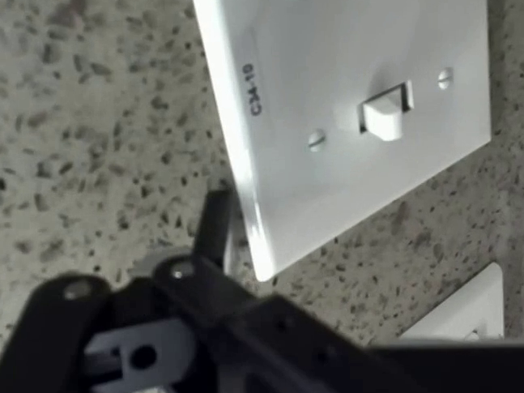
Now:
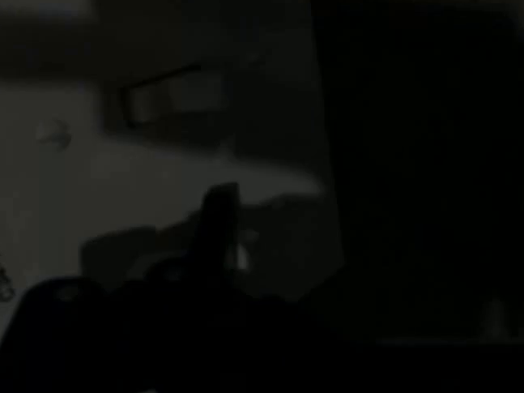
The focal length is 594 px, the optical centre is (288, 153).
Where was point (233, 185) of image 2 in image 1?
[412, 49]
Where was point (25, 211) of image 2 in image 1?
[271, 42]
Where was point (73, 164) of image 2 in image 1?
[305, 8]
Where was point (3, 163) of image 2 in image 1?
out of view
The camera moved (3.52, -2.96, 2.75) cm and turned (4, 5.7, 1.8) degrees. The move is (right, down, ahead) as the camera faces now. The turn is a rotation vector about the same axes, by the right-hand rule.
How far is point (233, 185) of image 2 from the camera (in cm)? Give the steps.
Same point in image 1: (412, 49)
Lens distortion: small
Without the rotation = (412, 49) rotated by (-4, -5.7, -1.8) degrees = (348, 90)
Shift in x = 348 - 233 = 115 px
Pixels from centre = 348 - 288 = 60 px
Depth = (focal length · move right - pixels from centre · move ahead) / shift = (594 · 3.52 - 60 · 2.75) / 115 = (2090.88 - 165) / 115 = 1925.88 / 115 = 16.7 cm
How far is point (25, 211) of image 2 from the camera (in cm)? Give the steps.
Same point in image 1: (271, 42)
Lens distortion: small
Without the rotation = (271, 42) rotated by (-4, -5.7, -1.8) degrees = (209, 85)
Shift in x = 209 - 25 = 184 px
Pixels from centre = 209 - 288 = -79 px
Depth = (focal length · move right - pixels from centre · move ahead) / shift = (594 · 3.52 - (-79) · 2.75) / 184 = (2090.88 - (-217.25)) / 184 = 2308.13 / 184 = 12.5 cm
